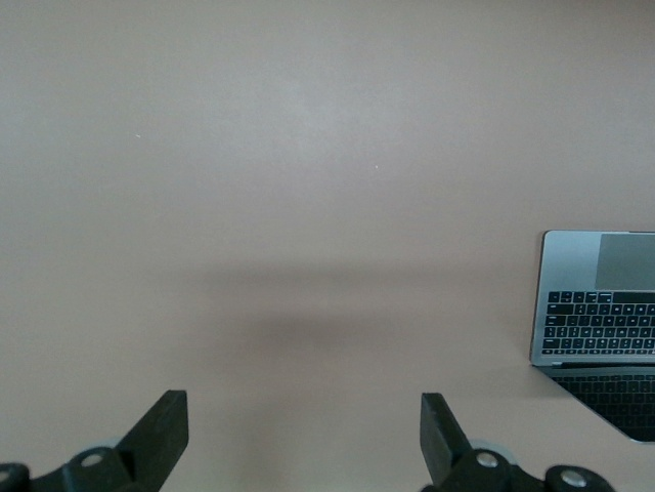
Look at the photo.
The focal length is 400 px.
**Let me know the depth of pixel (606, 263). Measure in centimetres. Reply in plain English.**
The camera is separated from pixel (606, 263) by 58.6 centimetres.

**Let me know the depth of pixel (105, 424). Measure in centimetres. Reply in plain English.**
The camera is separated from pixel (105, 424) by 60.3 centimetres.

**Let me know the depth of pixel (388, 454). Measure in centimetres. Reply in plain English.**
The camera is separated from pixel (388, 454) by 62.9 centimetres.

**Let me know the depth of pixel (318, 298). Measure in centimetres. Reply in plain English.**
The camera is separated from pixel (318, 298) by 58.2 centimetres.

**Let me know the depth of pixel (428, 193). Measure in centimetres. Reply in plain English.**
The camera is separated from pixel (428, 193) by 56.2 centimetres.

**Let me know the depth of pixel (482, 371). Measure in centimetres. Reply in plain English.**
The camera is separated from pixel (482, 371) by 61.2 centimetres.

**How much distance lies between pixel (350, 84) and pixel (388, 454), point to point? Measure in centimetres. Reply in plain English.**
distance from pixel (350, 84) to pixel (388, 454) is roughly 56.0 centimetres

